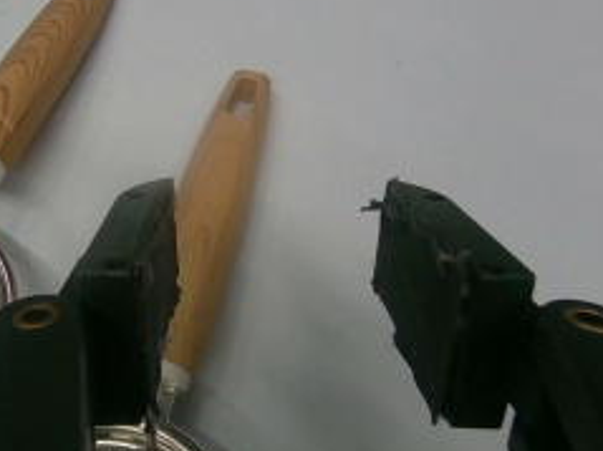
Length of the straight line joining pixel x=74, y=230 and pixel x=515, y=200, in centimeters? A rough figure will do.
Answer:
They're about 16 centimeters apart.
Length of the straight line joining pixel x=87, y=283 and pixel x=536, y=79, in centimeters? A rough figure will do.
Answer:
They're about 23 centimeters apart.
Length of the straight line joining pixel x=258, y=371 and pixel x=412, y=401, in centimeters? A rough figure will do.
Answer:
They're about 5 centimeters apart.
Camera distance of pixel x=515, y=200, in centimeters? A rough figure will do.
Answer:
Roughly 21 centimeters.
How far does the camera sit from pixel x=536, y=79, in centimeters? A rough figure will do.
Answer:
Approximately 25 centimeters.
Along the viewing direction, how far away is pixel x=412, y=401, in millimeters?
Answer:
168 millimeters from the camera.
